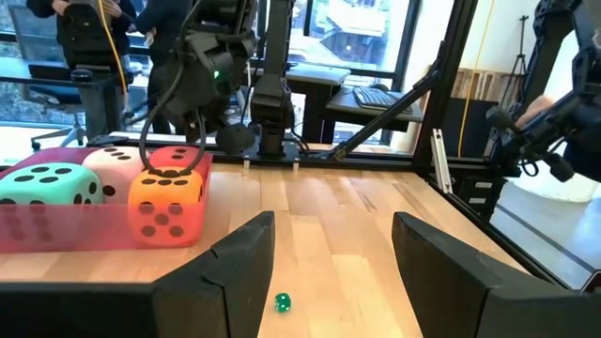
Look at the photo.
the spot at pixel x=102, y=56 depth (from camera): 1.971 m
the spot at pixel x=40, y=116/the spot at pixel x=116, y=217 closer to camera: The spot at pixel x=116, y=217
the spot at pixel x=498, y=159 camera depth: 0.800 m
